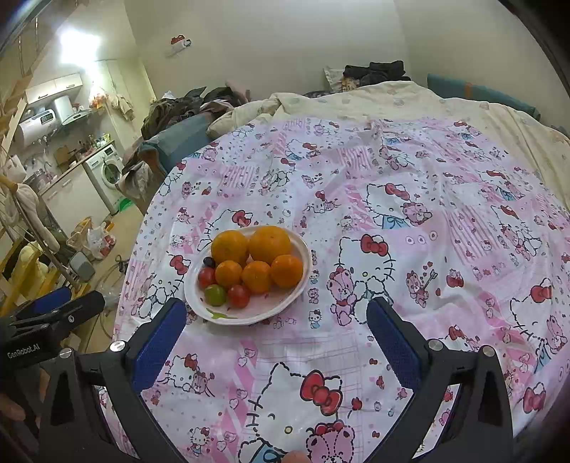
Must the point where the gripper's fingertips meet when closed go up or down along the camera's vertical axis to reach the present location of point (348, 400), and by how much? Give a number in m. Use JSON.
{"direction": "down", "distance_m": 0.119}

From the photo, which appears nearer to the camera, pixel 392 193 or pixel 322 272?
pixel 322 272

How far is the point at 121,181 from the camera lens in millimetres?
750

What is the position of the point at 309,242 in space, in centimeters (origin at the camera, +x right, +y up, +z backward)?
(5.3, -0.8, -35.3)

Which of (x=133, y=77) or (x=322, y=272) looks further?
(x=133, y=77)

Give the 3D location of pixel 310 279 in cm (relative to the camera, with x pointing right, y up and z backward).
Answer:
(4.8, -5.9, -30.0)

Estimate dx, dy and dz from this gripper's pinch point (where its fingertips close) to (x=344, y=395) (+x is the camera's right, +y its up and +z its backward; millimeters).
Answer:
(65, -117, -35)

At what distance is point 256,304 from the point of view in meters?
0.295

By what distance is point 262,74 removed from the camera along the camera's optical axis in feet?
4.135

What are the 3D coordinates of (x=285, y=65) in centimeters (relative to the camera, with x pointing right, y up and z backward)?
(6.7, 123.1, -122.3)

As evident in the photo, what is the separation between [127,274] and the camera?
0.407 meters

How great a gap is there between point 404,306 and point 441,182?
261 mm

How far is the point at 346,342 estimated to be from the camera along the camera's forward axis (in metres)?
0.217

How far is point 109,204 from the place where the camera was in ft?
6.856

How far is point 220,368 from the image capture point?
22.4cm

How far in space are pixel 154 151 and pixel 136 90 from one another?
324.1 cm

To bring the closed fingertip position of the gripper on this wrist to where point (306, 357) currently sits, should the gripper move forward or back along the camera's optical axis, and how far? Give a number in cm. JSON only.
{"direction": "forward", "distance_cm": 9.0}

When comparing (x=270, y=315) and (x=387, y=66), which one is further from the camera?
(x=387, y=66)

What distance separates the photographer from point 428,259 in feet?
0.841

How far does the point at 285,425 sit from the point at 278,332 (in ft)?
0.381

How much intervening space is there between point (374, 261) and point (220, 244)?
22.9 centimetres

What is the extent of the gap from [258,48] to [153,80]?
2.813 ft

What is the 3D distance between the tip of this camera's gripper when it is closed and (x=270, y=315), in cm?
12.9

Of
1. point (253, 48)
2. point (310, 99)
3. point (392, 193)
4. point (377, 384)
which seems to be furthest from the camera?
point (253, 48)

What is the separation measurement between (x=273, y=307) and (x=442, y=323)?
21.7 centimetres

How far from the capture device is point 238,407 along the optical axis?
182 mm

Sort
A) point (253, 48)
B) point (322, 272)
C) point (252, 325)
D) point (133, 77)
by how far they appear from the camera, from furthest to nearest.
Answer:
1. point (133, 77)
2. point (253, 48)
3. point (322, 272)
4. point (252, 325)
